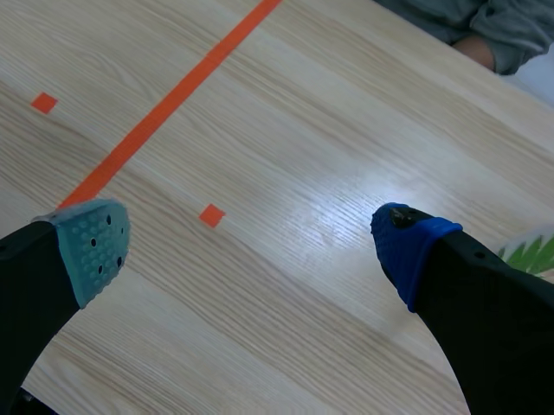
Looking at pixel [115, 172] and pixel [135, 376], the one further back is pixel [115, 172].
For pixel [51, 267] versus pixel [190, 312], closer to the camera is pixel [51, 267].
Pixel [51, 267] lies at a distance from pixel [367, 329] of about 0.32 metres.
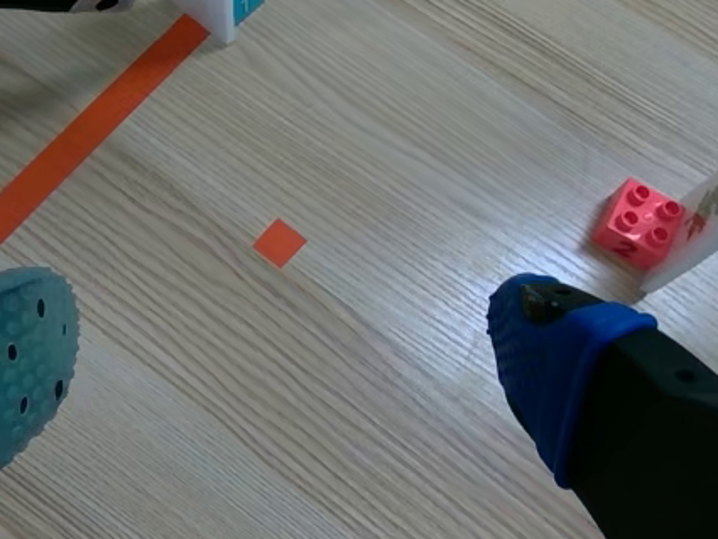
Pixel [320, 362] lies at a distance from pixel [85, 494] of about 0.12 metres.
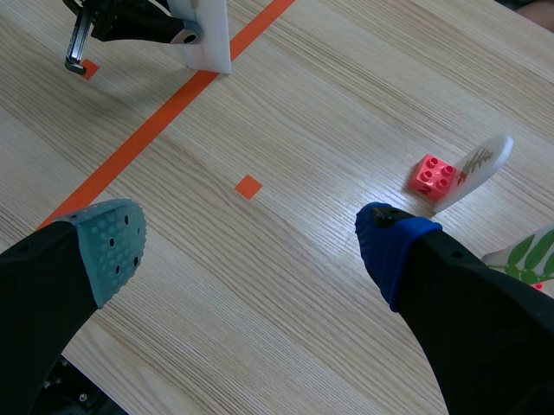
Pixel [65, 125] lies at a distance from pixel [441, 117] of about 0.40 metres.
